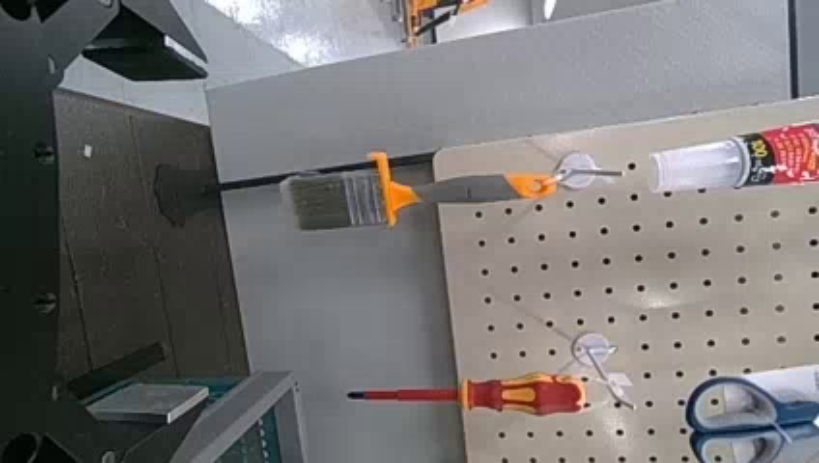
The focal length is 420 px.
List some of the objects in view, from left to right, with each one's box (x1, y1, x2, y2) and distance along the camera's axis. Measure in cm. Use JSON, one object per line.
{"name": "gray metal frame", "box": [172, 372, 307, 463], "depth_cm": 27.2}
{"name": "gray metal frame", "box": [207, 0, 790, 181], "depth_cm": 39.6}
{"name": "orange gray paintbrush", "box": [282, 152, 622, 230], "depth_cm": 37.3}
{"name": "red yellow screwdriver", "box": [348, 372, 587, 417], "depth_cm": 33.1}
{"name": "beige pegboard", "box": [435, 98, 819, 463], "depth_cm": 38.9}
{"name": "white pegboard hook", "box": [554, 152, 624, 189], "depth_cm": 39.0}
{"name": "white pegboard hook", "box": [572, 332, 635, 411], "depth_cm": 40.9}
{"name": "red white glue tube", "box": [651, 123, 819, 191], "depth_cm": 27.9}

